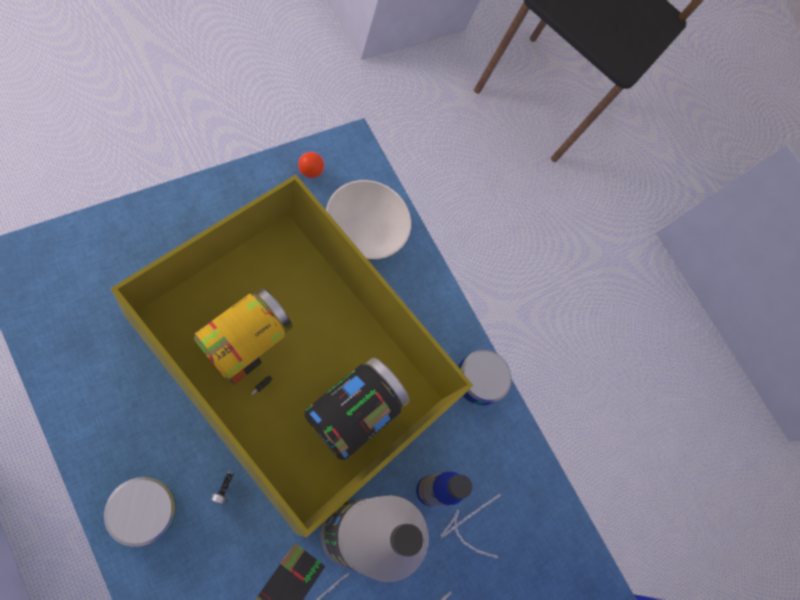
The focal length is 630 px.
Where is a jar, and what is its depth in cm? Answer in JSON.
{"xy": [357, 408], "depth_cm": 80.4}
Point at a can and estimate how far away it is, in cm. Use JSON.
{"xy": [486, 377], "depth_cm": 98.8}
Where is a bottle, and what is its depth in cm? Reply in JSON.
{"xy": [377, 537], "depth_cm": 64.2}
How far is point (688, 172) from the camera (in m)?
2.460
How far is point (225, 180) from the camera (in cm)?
102.2
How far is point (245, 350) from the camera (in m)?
0.820
